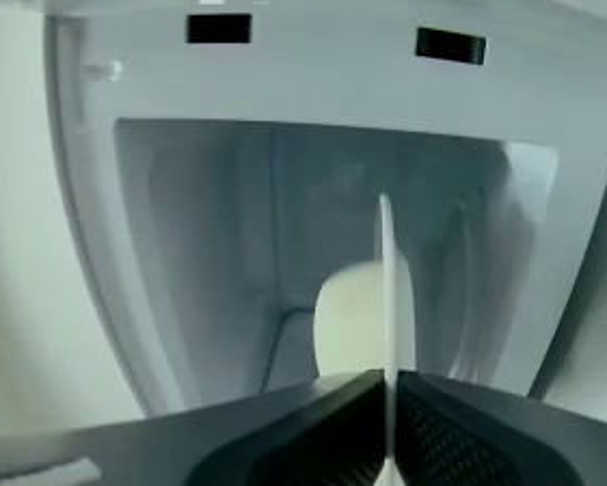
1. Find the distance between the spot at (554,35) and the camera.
77 millimetres
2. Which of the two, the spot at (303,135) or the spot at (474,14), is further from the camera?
the spot at (303,135)
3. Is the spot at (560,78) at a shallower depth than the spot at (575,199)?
yes
